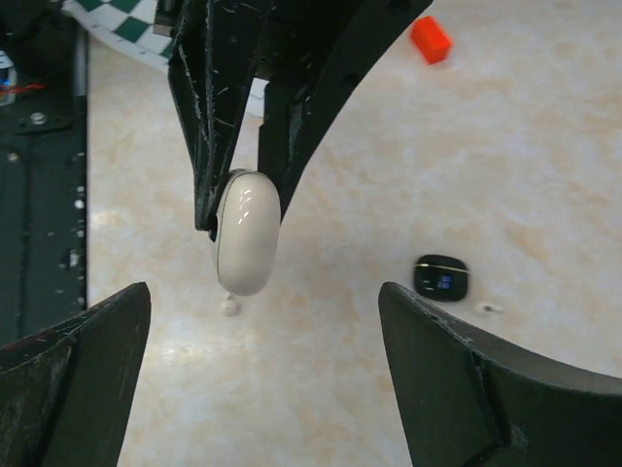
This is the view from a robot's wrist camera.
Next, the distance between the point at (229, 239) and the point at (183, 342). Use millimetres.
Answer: The point at (229, 239) and the point at (183, 342) are 268 millimetres apart.
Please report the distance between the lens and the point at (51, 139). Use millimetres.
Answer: By my estimate, the point at (51, 139) is 460 millimetres from the camera.
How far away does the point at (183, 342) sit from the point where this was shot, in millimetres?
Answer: The distance between the lens and the point at (183, 342) is 396 millimetres.
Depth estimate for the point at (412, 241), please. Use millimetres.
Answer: The distance between the lens and the point at (412, 241) is 445 millimetres.
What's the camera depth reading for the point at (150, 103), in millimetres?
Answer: Measured from the camera, the point at (150, 103) is 488 millimetres away.
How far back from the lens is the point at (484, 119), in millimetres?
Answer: The camera sees the point at (484, 119) at a depth of 503 millimetres.
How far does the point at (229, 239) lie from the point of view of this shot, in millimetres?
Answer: In this image, the depth of the point at (229, 239) is roughly 166 millimetres.
